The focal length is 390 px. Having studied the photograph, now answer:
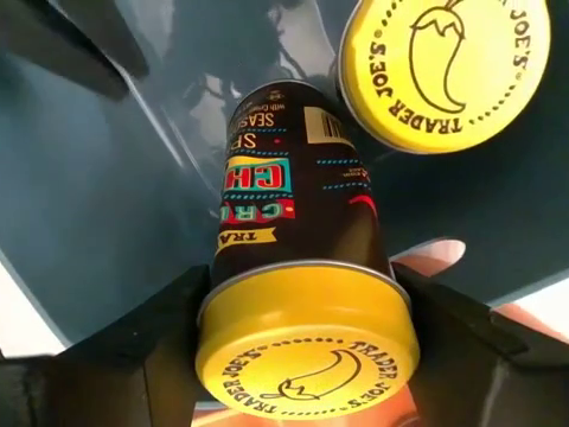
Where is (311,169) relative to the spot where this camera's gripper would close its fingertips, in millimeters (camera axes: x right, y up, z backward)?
(3, 31, 0)

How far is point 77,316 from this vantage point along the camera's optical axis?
138 millimetres

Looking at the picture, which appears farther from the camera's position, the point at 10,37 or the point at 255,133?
the point at 255,133

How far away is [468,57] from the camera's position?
0.322ft

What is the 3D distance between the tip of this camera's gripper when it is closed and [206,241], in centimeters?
11.2

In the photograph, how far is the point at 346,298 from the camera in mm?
73

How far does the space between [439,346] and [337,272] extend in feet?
0.083

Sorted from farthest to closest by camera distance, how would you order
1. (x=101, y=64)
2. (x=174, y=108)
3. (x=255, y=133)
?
(x=174, y=108)
(x=255, y=133)
(x=101, y=64)

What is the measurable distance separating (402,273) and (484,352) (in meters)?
0.036

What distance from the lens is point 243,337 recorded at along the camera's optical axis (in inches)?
2.83

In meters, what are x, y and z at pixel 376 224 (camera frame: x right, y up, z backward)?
(0.023, -0.003, -0.100)

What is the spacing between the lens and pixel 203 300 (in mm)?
87

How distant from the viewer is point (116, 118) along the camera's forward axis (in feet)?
0.623

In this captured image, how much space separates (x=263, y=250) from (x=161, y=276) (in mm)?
107

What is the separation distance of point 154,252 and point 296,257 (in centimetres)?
11.7

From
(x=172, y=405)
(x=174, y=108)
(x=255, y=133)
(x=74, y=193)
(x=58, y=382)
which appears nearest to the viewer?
(x=58, y=382)

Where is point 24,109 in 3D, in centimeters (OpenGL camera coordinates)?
(-10.6, 4.2, -15.0)

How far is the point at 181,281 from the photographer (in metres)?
0.092

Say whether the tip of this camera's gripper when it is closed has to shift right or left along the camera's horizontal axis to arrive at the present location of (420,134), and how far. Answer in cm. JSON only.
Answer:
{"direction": "right", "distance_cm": 3.2}

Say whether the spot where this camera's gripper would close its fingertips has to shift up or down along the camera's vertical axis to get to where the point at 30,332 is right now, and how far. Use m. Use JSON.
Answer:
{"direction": "down", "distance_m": 0.069}

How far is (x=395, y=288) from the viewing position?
0.269ft

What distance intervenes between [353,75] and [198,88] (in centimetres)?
12.7

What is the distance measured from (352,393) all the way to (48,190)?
0.442 feet

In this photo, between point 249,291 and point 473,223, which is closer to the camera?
point 249,291

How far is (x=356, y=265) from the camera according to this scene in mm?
80

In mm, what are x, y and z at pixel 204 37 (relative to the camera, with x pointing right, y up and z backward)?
(-42, 92, -199)
